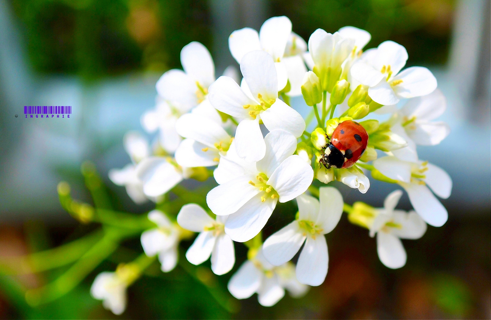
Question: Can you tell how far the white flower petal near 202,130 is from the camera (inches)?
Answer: 1.7 inches

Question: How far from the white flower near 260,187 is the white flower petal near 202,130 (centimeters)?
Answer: 1.0 centimeters

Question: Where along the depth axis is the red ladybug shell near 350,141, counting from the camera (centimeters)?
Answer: 4.0 centimeters

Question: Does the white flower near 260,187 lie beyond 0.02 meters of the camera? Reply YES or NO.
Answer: YES

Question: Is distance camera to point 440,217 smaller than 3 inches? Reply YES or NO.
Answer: YES

